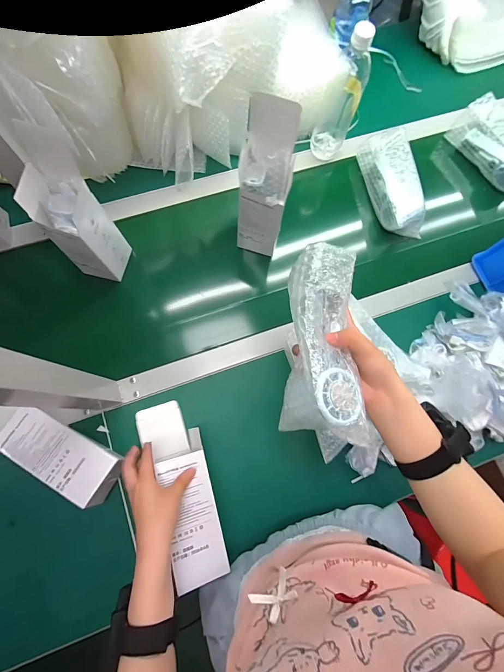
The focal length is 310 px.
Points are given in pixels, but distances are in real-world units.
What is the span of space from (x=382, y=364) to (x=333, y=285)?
98mm

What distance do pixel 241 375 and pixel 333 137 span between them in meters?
0.517

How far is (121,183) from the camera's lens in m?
0.632

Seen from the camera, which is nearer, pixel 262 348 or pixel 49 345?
pixel 262 348

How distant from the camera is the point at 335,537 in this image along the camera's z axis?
1.232 feet

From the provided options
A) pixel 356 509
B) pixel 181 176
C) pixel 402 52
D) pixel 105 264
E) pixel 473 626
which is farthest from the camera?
pixel 402 52

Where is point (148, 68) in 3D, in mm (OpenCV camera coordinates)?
(-160, -412, 483)

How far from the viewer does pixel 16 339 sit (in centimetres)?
79.8

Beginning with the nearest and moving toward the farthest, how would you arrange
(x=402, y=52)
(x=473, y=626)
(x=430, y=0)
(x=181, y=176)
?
(x=473, y=626)
(x=181, y=176)
(x=430, y=0)
(x=402, y=52)

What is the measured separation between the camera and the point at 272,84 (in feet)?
1.742

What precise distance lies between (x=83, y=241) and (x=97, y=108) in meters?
0.201

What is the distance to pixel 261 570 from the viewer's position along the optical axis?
373mm

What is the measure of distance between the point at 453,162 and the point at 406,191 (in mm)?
242

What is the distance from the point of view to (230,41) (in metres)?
0.463

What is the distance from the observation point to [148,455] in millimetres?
441

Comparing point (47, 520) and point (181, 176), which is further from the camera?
point (181, 176)

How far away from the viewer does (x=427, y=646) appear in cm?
18.7

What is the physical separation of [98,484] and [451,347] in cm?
60.8

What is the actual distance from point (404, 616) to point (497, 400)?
16.89 inches

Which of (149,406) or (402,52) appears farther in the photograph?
(402,52)

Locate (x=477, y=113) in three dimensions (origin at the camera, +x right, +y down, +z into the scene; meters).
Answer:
(0.456, -0.450, 0.635)

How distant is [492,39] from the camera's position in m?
0.702

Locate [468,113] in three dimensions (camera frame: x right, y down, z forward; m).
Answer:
(0.444, -0.456, 0.643)
